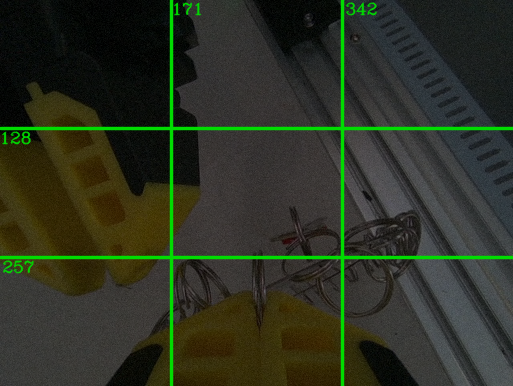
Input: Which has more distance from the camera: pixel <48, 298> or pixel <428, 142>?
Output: pixel <48, 298>
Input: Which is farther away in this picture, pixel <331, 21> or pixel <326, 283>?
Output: pixel <331, 21>
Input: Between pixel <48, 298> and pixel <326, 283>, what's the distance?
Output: roughly 27.0 cm
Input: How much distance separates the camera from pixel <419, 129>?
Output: roughly 26.7 cm
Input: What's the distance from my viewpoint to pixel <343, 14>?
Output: roughly 31.5 cm
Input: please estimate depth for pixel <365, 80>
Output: roughly 29.1 cm
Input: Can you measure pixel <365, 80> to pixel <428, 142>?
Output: roughly 8.0 cm
